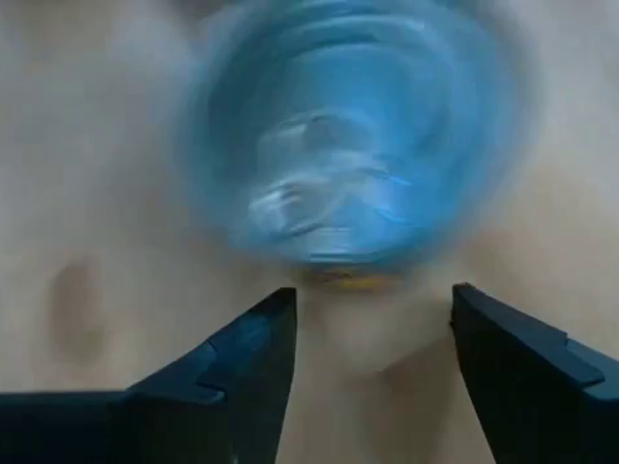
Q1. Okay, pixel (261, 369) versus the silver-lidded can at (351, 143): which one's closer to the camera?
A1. Of pixel (261, 369) and the silver-lidded can at (351, 143), the one in front from the camera's view is pixel (261, 369).

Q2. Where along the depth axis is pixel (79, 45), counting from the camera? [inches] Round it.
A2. From the lens, pixel (79, 45) is about 7 in away.

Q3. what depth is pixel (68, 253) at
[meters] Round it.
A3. The range from the camera to pixel (68, 253) is 0.14 m.

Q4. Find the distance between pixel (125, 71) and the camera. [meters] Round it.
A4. Pixel (125, 71) appears at a camera distance of 0.17 m.

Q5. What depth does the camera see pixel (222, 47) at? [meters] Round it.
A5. Pixel (222, 47) has a depth from the camera of 0.16 m.

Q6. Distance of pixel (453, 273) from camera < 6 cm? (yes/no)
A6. No

